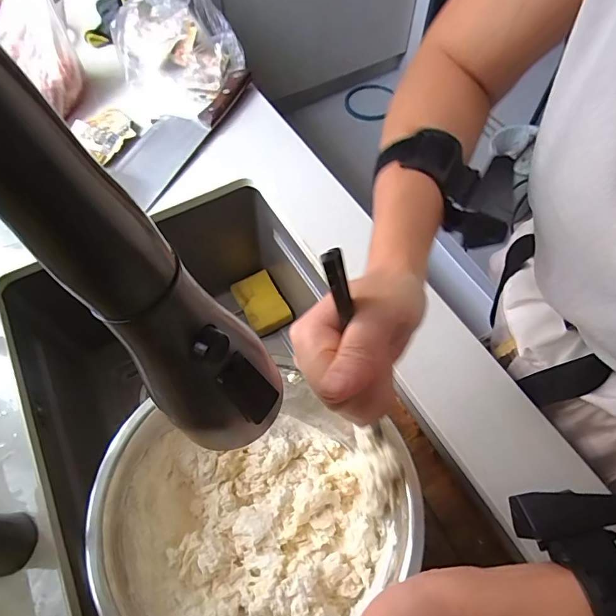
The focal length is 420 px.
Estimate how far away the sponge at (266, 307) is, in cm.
69.4
